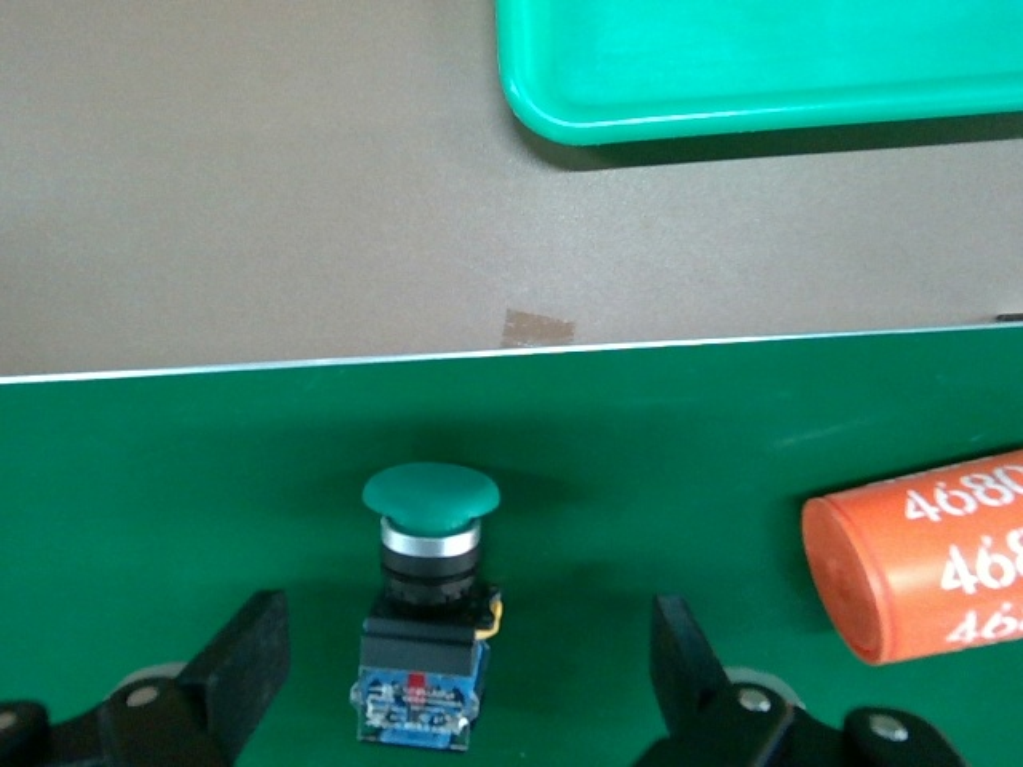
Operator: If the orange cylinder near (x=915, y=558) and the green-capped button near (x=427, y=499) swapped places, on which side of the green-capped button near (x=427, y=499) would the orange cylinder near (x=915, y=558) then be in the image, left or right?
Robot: Left
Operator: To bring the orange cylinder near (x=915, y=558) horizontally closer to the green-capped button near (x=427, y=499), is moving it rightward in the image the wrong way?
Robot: Yes
